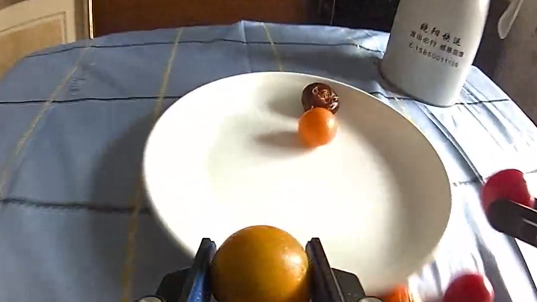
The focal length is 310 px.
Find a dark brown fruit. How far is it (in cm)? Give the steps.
Location: (317, 96)
Opposite edges: (301, 95), (338, 99)
Size in the image = √((338 − 301)² + (99 − 95)²) = 37 px
Physical size ≈ 4.0 cm
Distance = focal length × physical size ÷ size in the image = 310 × 4.0 ÷ 37 = 33.5 cm
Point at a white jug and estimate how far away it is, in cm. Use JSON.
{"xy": [437, 30], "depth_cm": 33.1}
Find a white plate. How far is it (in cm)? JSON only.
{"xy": [226, 161], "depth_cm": 26.4}
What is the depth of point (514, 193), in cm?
13.3
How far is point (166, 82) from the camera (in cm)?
36.6
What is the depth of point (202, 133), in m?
0.28
